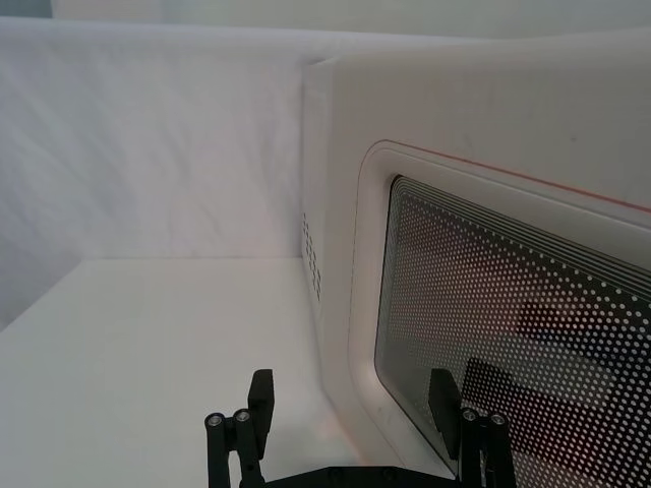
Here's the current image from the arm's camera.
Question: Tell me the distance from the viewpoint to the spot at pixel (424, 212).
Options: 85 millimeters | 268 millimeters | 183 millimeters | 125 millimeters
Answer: 183 millimeters

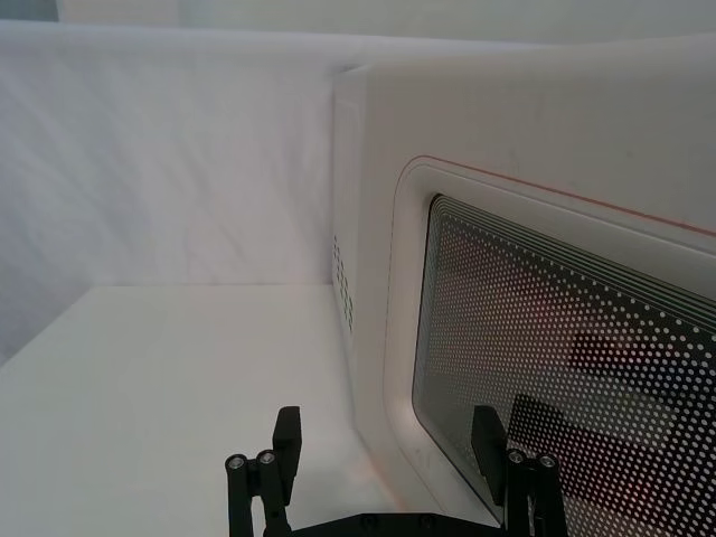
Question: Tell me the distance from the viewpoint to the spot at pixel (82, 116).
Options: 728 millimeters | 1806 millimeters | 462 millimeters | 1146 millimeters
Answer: 462 millimeters

